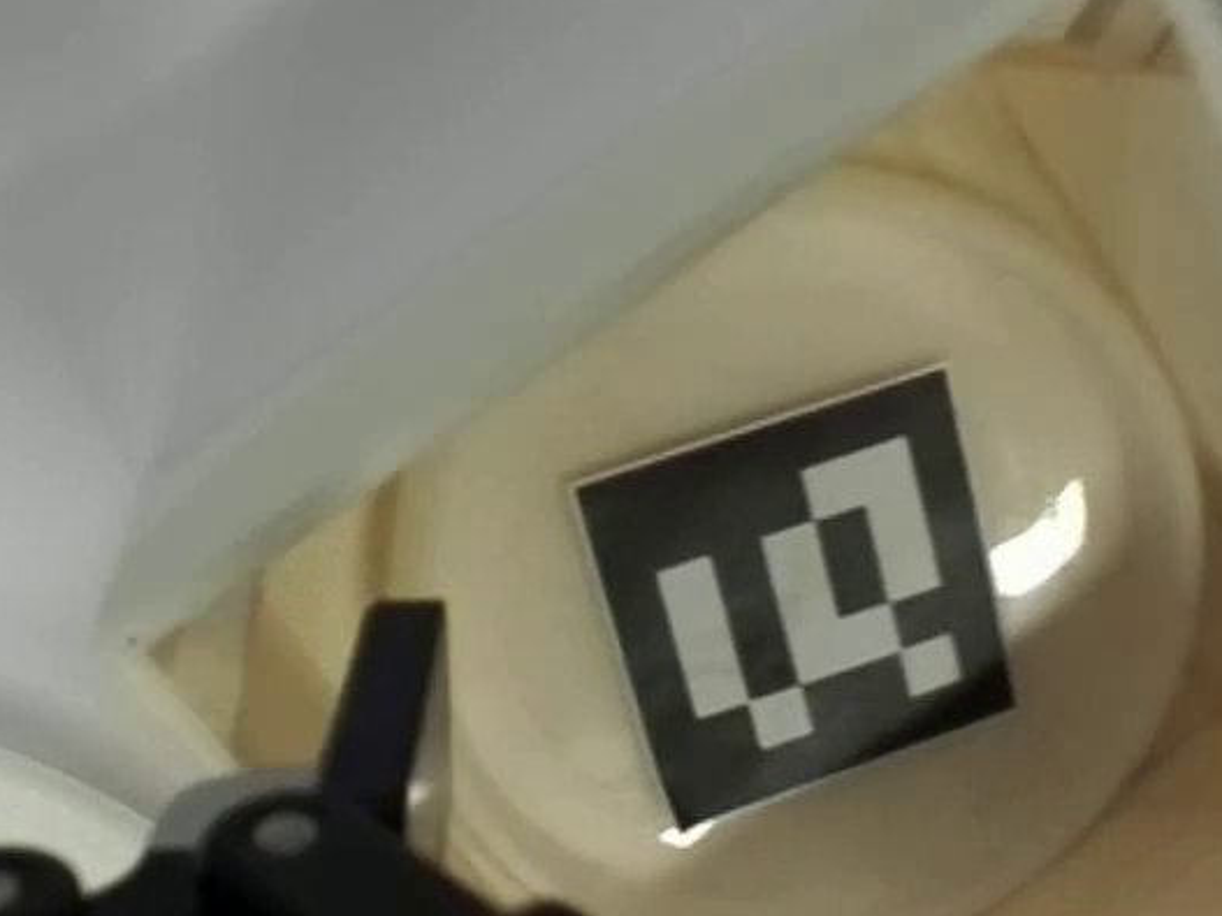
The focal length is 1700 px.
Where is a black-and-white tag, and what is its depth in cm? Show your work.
Pixel: (782, 539)
Edges: (622, 657), (984, 542)
Size in pixels = sqrt((984 - 622)^2 + (657 - 542)^2) = 380 px
Actual size ≈ 5.7 cm
Depth = focal length * actual size / size in pixels = 1700 * 5.7 / 380 = 25.5 cm
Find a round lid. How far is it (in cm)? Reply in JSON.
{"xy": [782, 835], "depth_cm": 26.3}
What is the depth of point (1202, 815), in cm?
26.6
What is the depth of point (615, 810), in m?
0.26
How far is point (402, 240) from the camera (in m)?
0.23
